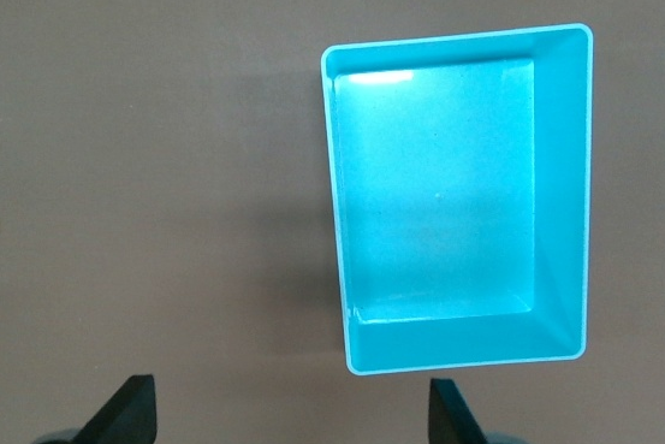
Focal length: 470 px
**Question:** Edge to edge, how wide is the blue box (mm)? Roughly is fine.
**Answer:** 261mm

**Question:** Tell me how far into the scene the blue box sits, measured from the camera. Report lengths in mm. Roughly is fine.
**Answer:** 485mm

